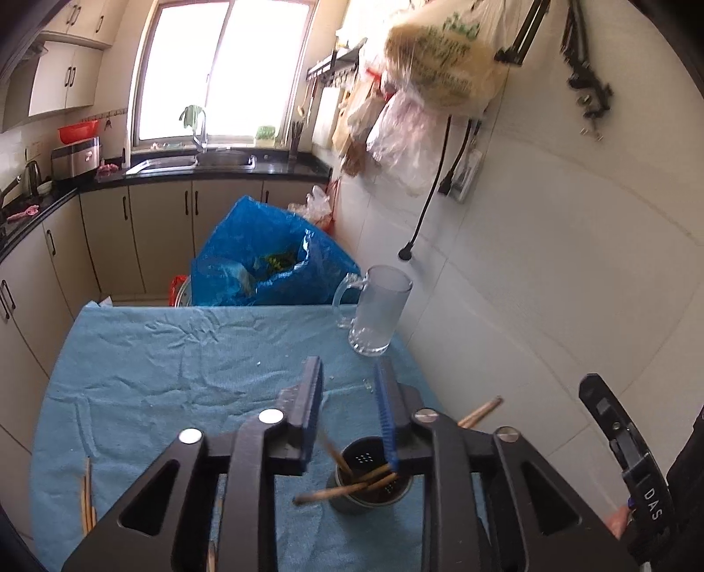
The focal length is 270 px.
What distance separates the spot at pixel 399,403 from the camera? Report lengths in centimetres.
The depth is 9.0 cm.
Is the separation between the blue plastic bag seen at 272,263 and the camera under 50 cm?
no
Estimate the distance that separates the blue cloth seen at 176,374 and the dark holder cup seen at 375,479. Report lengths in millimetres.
Estimated: 332 mm.
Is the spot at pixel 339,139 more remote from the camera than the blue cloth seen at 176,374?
yes
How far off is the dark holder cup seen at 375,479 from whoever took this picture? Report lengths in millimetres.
I'd say 243 mm.
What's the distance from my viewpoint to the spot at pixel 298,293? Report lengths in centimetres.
Close to 61.3 cm.
